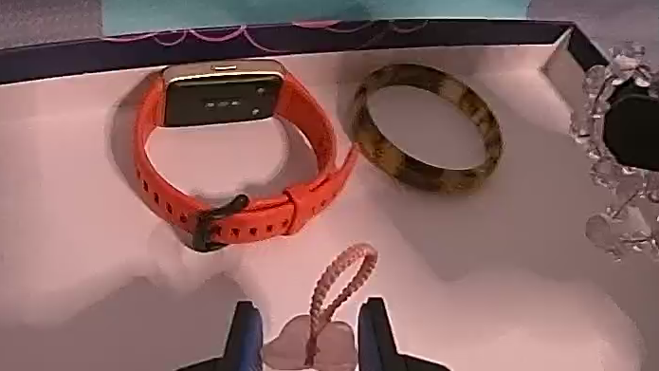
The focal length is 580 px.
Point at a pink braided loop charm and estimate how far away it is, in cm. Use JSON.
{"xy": [314, 343], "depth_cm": 12.6}
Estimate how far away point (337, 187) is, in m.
0.187
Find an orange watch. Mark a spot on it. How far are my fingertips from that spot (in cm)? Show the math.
Where the fingertips would meet: pixel (304, 323), depth ≈ 13.1 cm
Orange watch: pixel (204, 94), depth ≈ 19.2 cm
Ahead = object depth − fingertip depth = 19.2 − 13.1 = 6.1 cm
Right of the fingertips ≈ -3.4 cm
Down from the fingertips ≈ -6.0 cm
Straight-line distance = √(ahead² + right² + down²) = √(6.1² + (-3.4)² + (-6.0)²) = 9.2 cm
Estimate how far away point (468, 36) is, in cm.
24.3
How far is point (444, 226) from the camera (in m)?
0.200
